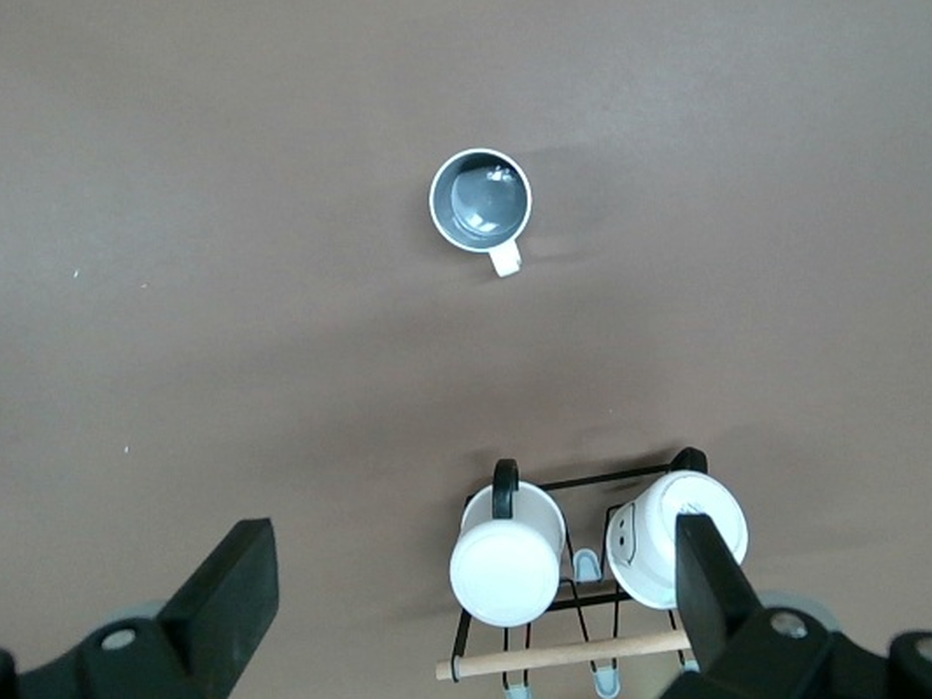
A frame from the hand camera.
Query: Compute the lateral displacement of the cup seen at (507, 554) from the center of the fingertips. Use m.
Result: right by 0.003 m
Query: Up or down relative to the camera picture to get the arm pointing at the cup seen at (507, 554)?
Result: down
